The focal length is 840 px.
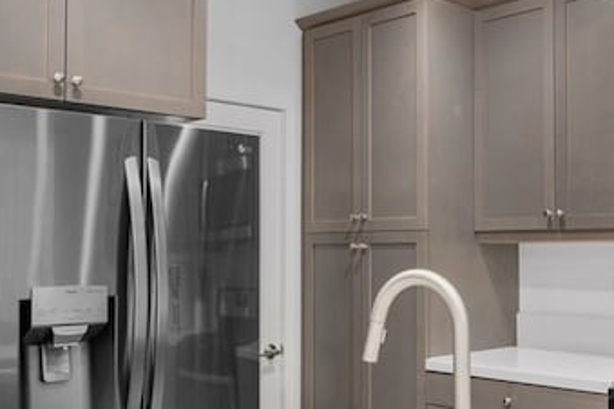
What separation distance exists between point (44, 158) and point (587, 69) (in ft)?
6.52

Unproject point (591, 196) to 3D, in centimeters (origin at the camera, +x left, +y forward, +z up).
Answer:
(-109, 312, 3)

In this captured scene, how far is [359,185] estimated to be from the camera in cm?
367

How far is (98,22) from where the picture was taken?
2.84 metres

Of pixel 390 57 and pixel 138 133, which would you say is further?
pixel 390 57

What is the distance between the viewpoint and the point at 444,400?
3.24 meters

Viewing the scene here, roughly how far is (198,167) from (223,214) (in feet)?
0.56

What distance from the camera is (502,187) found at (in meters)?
3.44

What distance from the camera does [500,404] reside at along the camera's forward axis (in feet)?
9.92

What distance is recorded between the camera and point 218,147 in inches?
107

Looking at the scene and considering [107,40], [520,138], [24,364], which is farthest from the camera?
[520,138]

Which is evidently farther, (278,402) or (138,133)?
(278,402)

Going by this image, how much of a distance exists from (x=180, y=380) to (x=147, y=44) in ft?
3.75

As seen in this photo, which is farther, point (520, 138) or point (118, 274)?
point (520, 138)

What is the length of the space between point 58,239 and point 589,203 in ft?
6.26

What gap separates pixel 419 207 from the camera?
11.1 ft

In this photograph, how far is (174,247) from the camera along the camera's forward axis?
2.60 metres

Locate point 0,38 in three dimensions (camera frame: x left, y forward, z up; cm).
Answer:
(90, 264, 49)

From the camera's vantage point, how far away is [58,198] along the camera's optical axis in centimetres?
240

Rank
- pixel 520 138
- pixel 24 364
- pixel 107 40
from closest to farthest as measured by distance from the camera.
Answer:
pixel 24 364, pixel 107 40, pixel 520 138

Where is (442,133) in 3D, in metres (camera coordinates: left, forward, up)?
(-0.56, 3.45, 0.30)

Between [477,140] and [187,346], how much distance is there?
1620 mm

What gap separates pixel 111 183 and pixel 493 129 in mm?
1693
